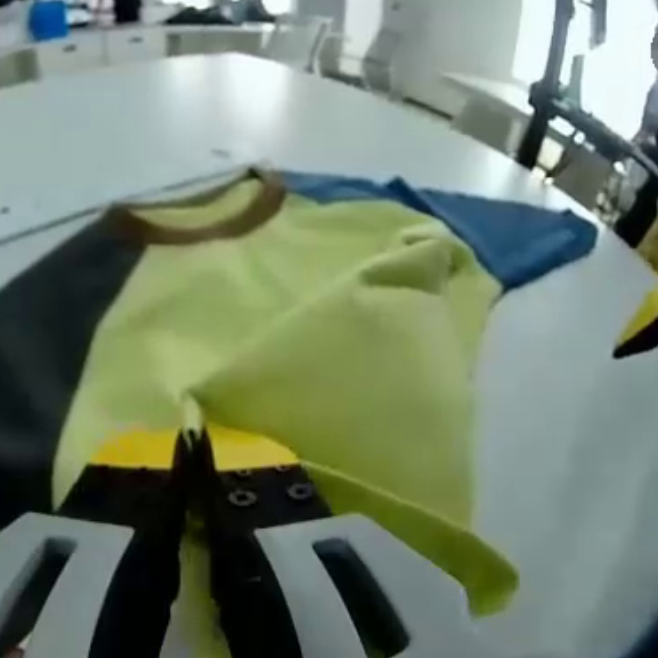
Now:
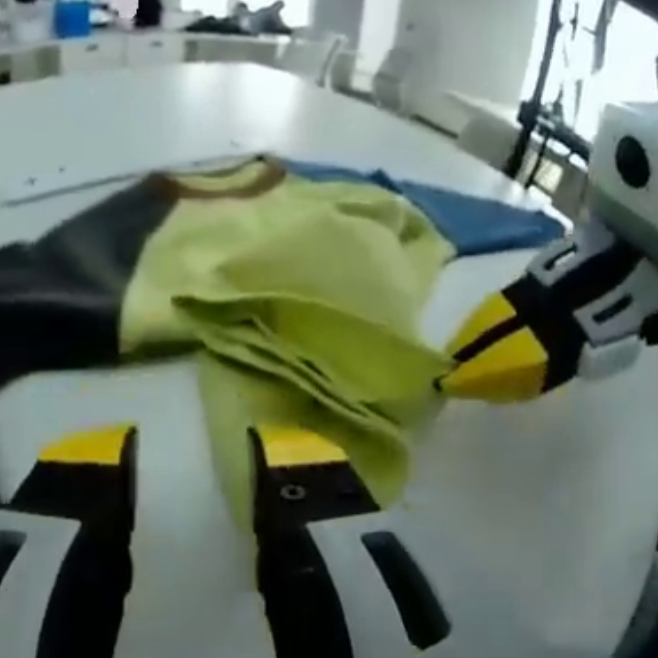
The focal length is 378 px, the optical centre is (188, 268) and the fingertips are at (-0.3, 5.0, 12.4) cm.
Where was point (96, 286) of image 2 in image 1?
[30, 402]
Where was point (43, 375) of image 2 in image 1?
out of view
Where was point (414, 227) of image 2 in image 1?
[454, 262]
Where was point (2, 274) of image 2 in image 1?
out of view
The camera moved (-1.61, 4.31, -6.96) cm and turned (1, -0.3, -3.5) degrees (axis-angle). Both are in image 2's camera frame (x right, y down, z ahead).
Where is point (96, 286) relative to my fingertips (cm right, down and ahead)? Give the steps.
Same point in image 1: (30, 402)
Lens distortion: too large to triangulate
Estimated depth: about 20.9 cm
Right of the camera = (x - centre x) * depth / focal length = (96 - 188) * 20.9 / 378 = -5.1 cm
Down from the camera = (y - centre y) * depth / focal length = (286 - 268) * 20.9 / 378 = 1.0 cm
Offset = (right, down, depth) - fingertips = (-5.1, 1.0, 20.9) - (-0.3, 5.0, 12.4) = (-4.8, -4.0, 8.5) cm
Between the fingers? no
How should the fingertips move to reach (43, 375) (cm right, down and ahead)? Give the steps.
Same point in image 1: out of view, so can't triangulate
Estimated depth: about 16.8 cm
Right of the camera: about -7.0 cm
Down from the camera: about 5.1 cm
Offset = (right, down, depth) - fingertips = (-7.0, 5.1, 16.8) - (-0.3, 5.0, 12.4) = (-6.7, 0.1, 4.4) cm
Between the fingers? no
